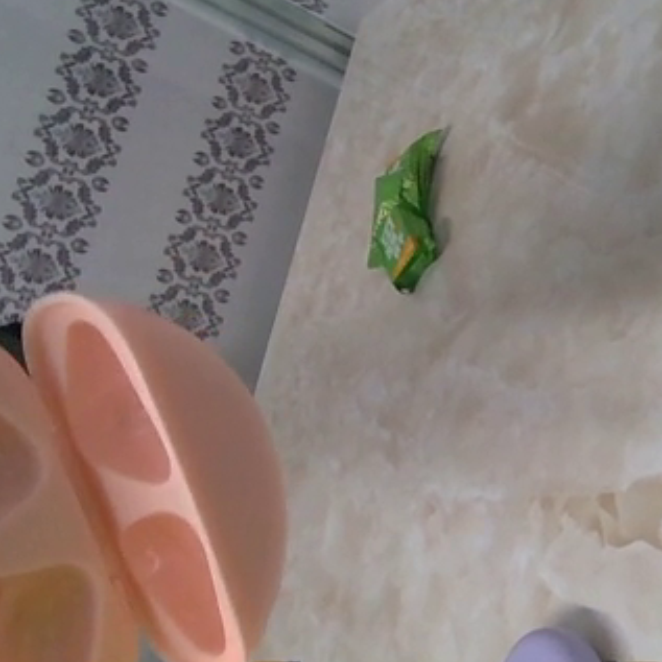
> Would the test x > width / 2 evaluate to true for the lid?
No.
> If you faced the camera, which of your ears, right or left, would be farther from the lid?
Left.
